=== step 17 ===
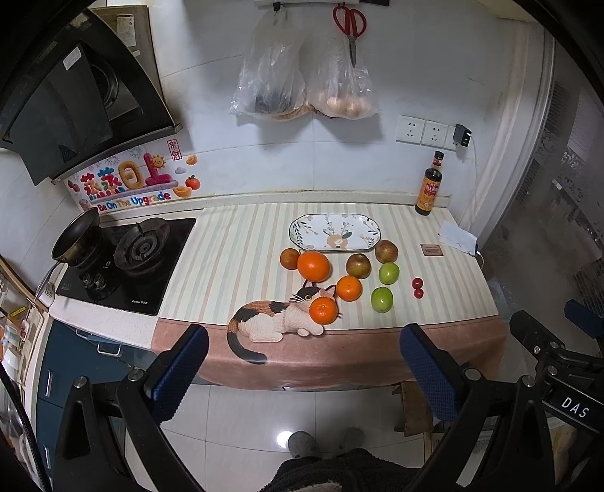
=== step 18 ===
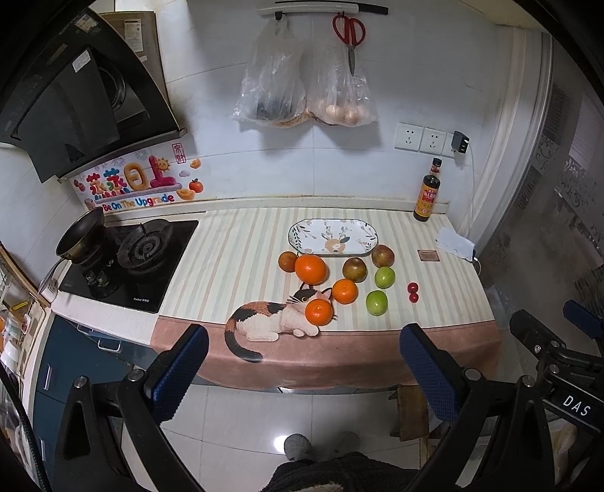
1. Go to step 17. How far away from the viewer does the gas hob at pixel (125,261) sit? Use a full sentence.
The estimated depth of the gas hob at pixel (125,261) from the camera is 62.1 cm.
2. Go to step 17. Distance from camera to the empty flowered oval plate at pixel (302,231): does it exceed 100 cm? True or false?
false
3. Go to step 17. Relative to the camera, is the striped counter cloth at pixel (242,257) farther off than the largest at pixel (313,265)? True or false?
true
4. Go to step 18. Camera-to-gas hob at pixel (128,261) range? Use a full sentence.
The gas hob at pixel (128,261) appears at a camera distance of 64.4 cm.
